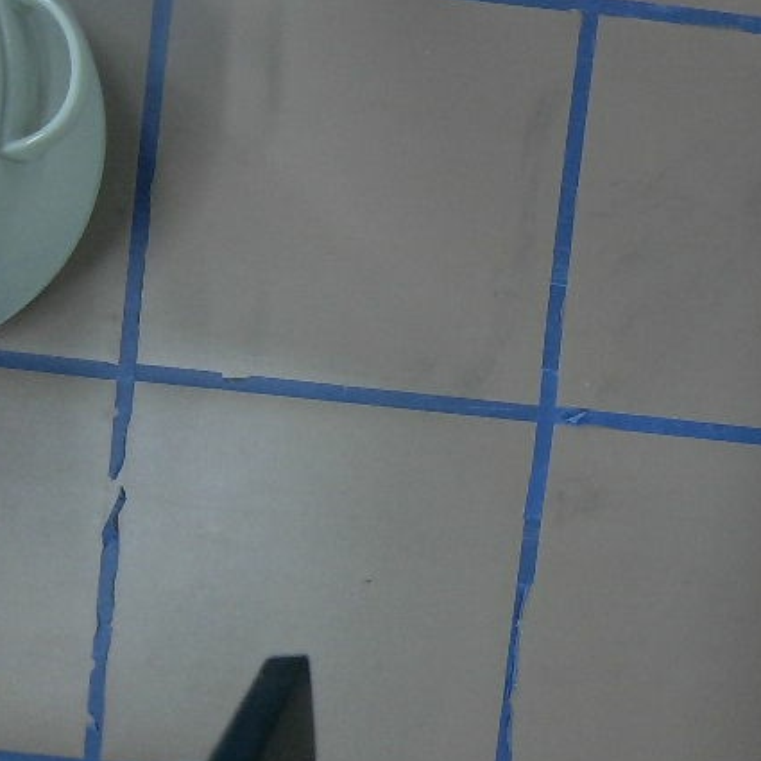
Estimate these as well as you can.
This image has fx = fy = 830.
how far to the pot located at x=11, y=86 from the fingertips 34.0 centimetres
